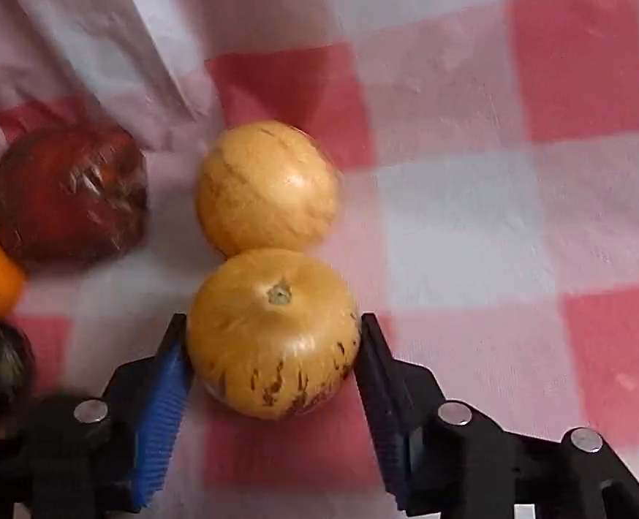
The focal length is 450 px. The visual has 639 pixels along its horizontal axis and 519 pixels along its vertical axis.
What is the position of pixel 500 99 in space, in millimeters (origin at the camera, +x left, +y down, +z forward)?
(-66, -55, 145)

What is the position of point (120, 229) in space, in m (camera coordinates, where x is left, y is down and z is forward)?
(0.066, -0.009, 0.139)

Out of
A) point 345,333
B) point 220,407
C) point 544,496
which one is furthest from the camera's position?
point 220,407

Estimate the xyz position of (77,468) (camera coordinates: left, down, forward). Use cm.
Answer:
(3.9, 3.6, 6.1)

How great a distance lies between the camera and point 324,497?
111mm

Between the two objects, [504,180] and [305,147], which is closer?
[305,147]

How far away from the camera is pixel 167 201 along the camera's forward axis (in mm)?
173

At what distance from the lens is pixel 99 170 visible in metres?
0.129

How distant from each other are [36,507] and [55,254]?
10.4cm

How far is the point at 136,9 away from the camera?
0.118m

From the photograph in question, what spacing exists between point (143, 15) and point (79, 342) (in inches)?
4.53

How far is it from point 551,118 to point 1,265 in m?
0.206

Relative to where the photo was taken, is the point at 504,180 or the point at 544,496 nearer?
the point at 544,496

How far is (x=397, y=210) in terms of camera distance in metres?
0.158

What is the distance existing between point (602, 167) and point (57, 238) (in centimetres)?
19.2

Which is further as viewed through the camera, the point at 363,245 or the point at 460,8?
the point at 363,245

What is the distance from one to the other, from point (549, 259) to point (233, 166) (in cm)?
10.8

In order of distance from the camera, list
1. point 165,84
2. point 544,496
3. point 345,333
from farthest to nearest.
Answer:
point 165,84, point 345,333, point 544,496

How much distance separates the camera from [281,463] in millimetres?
117

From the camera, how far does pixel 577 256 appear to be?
0.140 meters

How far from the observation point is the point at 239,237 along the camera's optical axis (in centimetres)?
12.3

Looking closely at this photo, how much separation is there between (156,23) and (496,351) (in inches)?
5.91

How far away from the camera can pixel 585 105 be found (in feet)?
0.447
